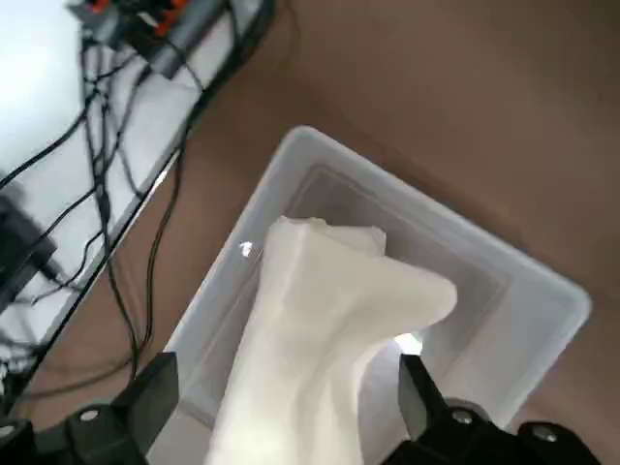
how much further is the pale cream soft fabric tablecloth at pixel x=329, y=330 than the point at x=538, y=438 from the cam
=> It's 0.129 m deeper.
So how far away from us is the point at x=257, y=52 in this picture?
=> About 0.382 m.
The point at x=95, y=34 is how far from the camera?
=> Roughly 0.374 m.
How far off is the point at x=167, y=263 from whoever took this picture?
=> About 0.406 m from the camera.
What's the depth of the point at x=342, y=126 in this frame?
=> Somewhere near 0.377 m.
